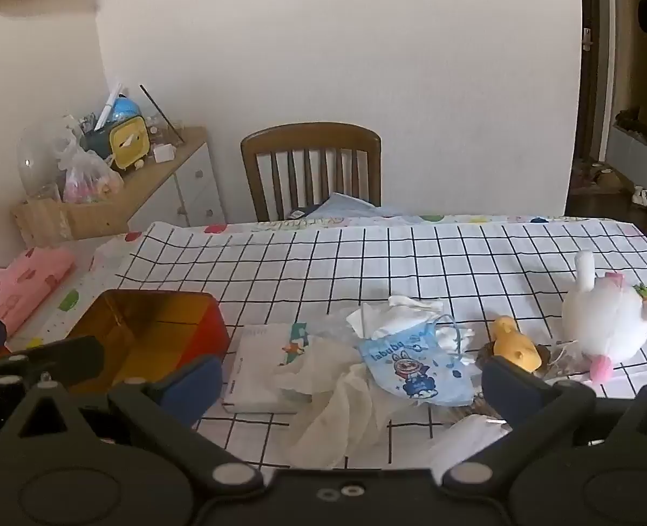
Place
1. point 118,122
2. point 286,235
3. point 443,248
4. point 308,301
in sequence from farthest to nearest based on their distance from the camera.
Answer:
point 118,122 → point 286,235 → point 443,248 → point 308,301

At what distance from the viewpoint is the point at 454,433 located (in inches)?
11.84

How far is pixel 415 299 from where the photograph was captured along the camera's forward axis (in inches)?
19.58

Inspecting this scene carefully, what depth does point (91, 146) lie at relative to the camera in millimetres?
936

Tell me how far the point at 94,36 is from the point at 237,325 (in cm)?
122.6

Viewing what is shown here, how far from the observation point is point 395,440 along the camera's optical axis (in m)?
0.34

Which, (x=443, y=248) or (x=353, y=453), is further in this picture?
(x=443, y=248)

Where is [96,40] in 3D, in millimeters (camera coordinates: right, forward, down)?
(-798, 1068, -759)

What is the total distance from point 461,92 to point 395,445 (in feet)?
3.77

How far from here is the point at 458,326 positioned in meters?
0.45

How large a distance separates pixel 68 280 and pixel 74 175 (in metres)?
0.29

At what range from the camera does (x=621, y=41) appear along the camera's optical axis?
6.601ft

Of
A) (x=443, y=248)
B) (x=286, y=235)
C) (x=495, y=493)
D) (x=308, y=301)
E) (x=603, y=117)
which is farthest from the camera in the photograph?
(x=603, y=117)

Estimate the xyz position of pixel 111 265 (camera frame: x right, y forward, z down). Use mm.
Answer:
(-382, 656, 4)

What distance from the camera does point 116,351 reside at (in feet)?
1.59

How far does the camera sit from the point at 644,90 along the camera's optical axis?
2.04 m

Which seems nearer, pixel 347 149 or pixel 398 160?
pixel 347 149

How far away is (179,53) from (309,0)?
17.76 inches

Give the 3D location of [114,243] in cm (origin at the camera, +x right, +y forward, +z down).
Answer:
(-41.5, 72.2, -3.8)

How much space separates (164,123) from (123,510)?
1.33 m

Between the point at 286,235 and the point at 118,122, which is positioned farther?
the point at 118,122

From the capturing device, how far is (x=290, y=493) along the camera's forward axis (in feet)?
0.17

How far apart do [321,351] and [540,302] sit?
11.56 inches
